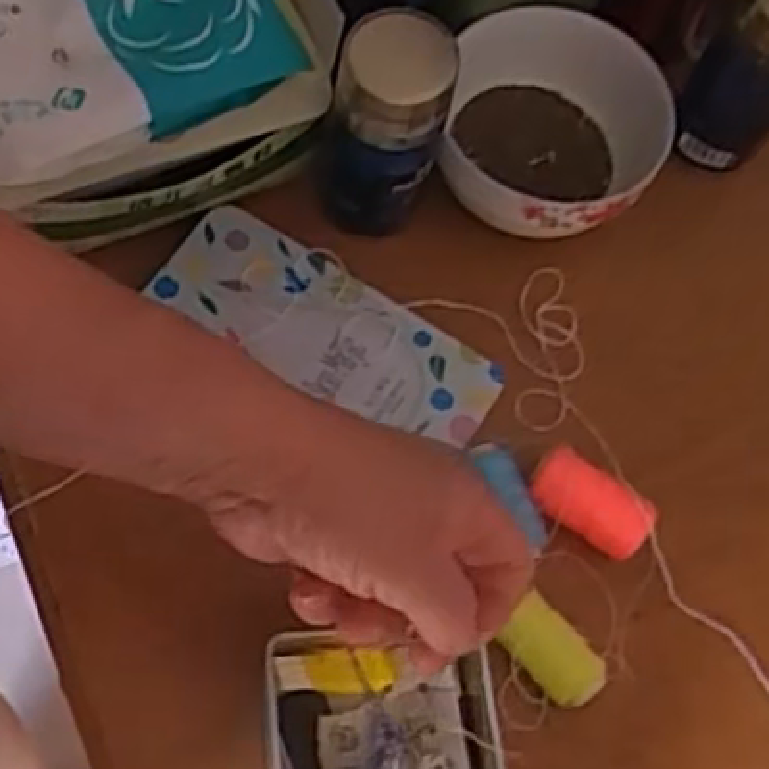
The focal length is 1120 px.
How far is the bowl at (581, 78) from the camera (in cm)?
54.2
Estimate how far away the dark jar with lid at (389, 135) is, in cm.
50.0
